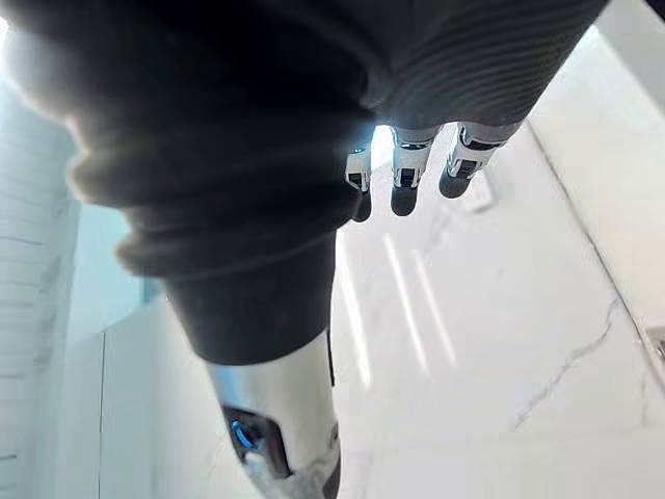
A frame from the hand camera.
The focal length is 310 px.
Quick one: depth of the spot at pixel (205, 259), in mm? No need to be exact. Reply in plain English. -> Looks like 47 millimeters.
Estimate the distance from the camera to the spot at pixel (405, 53). Answer in mm. No need to be exact. Reply in plain English. -> Around 63 millimeters.
The spot at pixel (375, 110) closer than 100 millimeters to the lens? (yes/no) -> Yes.
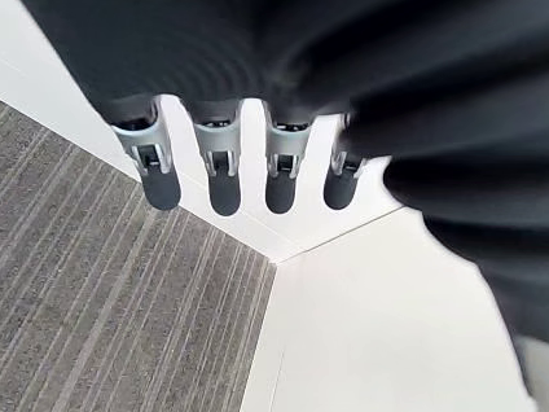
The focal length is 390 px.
Quick one: depth of the spot at pixel (392, 192), in mm? No need to be exact. Reply in plain English. -> Looks like 94 millimeters.
Estimate the distance from the camera to the spot at pixel (117, 242). Answer in mm. No need to be exact. Reply in plain English. -> Around 643 millimeters.
The spot at pixel (527, 258) closer than 50 millimeters to the lens? (yes/no) -> No.
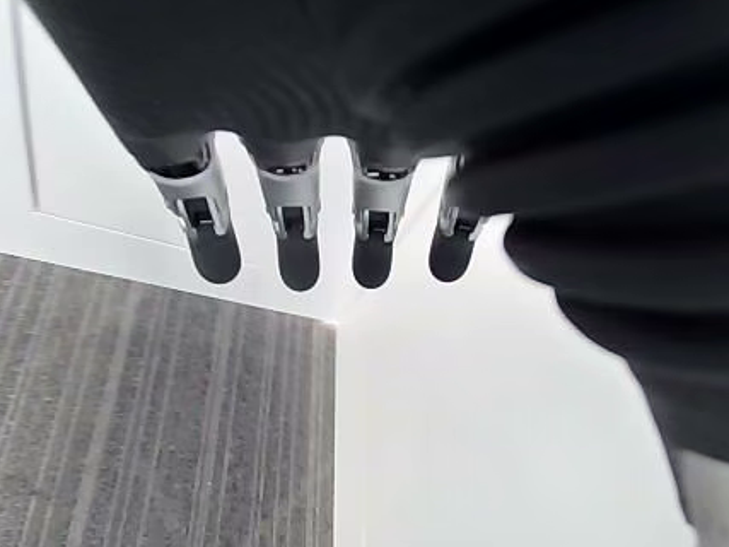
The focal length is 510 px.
Quick one: depth of the spot at pixel (11, 91), in mm? No need to be exact. Reply in plain English. -> Looks like 437 millimeters.
Estimate the distance from the camera to the spot at pixel (695, 419). Answer in mm. No need to be exact. Reply in plain English. -> Around 78 millimeters.
The spot at pixel (364, 99) closer than 30 millimeters to the lens? (yes/no) -> No.
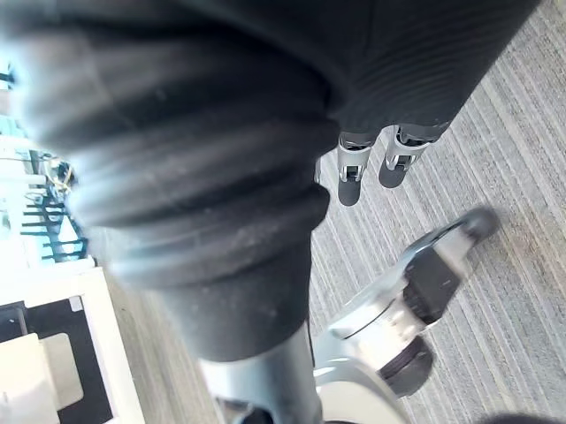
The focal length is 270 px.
Quick one: depth of the spot at pixel (374, 34), in mm? No need to be exact. Reply in plain English. -> Looks like 67 millimeters.
Estimate the distance from the camera to the spot at pixel (496, 297). Answer in mm. No need to be exact. Reply in plain English. -> Around 538 millimeters.
The spot at pixel (381, 324) closer than 400 millimeters to the lens? (yes/no) -> Yes.
